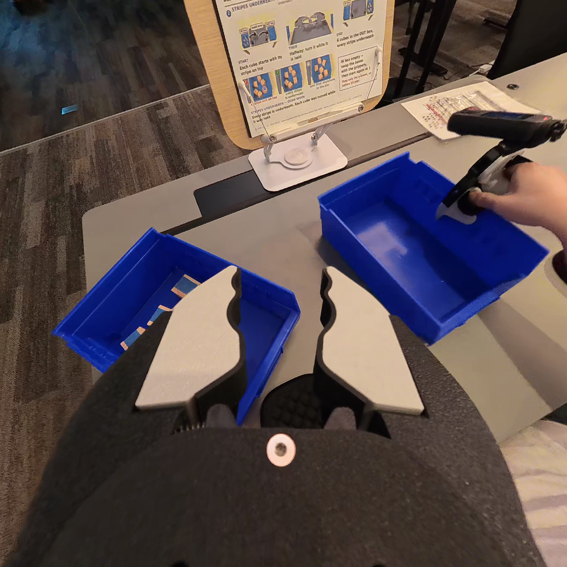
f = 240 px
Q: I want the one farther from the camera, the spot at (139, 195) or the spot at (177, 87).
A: the spot at (177, 87)
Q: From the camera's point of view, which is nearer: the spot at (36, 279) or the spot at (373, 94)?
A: the spot at (373, 94)
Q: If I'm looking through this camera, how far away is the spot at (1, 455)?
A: approximately 3.3 ft
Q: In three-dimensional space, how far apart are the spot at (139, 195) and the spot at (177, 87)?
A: approximately 8.3 ft
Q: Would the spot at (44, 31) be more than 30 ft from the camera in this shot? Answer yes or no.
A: no
